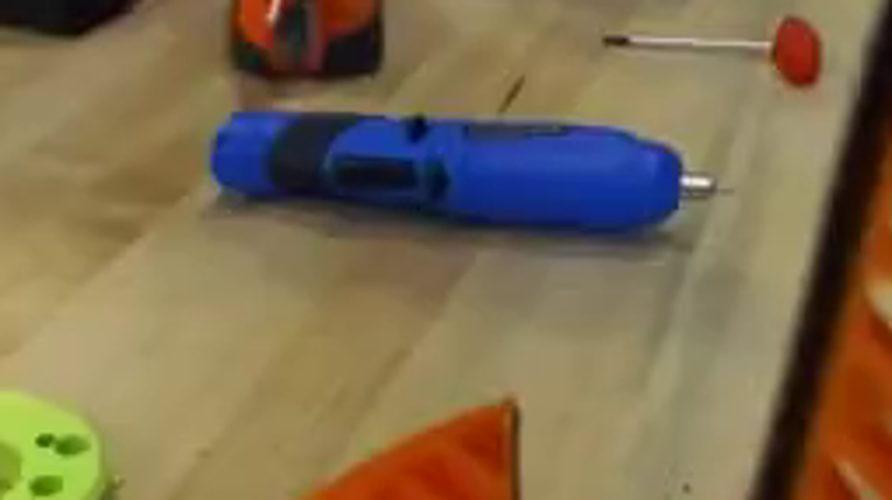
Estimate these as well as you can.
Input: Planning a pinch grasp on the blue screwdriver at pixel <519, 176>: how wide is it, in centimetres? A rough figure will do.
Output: 4
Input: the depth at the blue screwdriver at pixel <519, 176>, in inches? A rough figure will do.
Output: 21
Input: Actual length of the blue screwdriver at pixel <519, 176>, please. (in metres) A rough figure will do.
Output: 0.23
